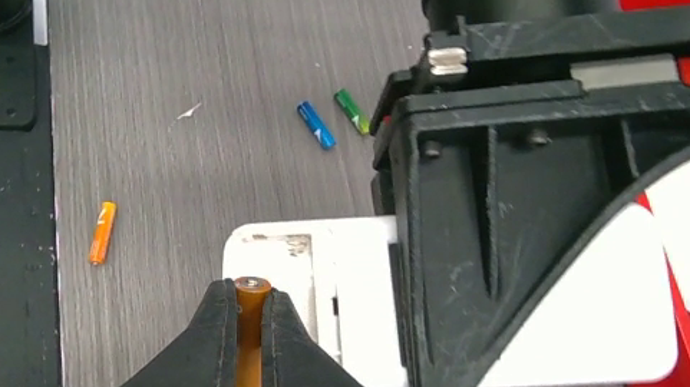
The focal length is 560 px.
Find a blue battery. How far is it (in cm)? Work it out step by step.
Location: (306, 108)
Edges: (301, 103), (331, 147)
Size in pixels = √((331 - 301)² + (147 - 103)²) = 53 px
Real size ≈ 4.3 cm
Distance = focal length · real size / size in pixels = 560 · 4.3 / 53 = 45.4 cm
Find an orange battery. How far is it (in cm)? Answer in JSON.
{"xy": [108, 211], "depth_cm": 38.2}
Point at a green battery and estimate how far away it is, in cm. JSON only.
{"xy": [343, 99], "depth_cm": 46.8}
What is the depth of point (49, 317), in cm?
35.9
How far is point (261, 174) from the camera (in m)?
0.435
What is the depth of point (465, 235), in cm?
15.9
